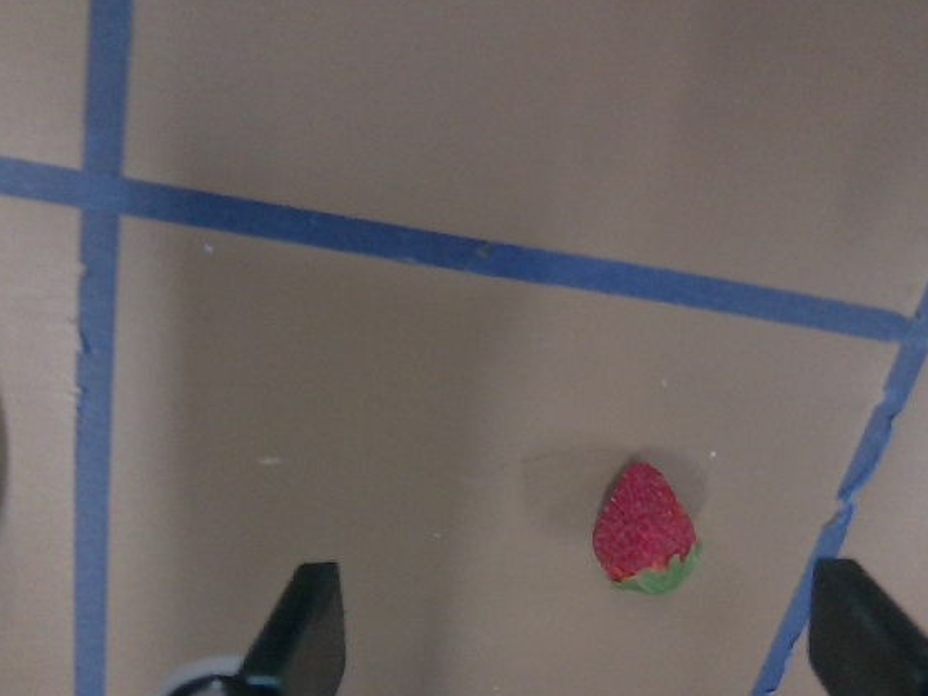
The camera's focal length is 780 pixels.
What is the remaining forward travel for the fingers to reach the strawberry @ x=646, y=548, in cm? 7.0 centimeters
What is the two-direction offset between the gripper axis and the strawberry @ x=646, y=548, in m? right: 0.026 meters / down: 0.023 meters
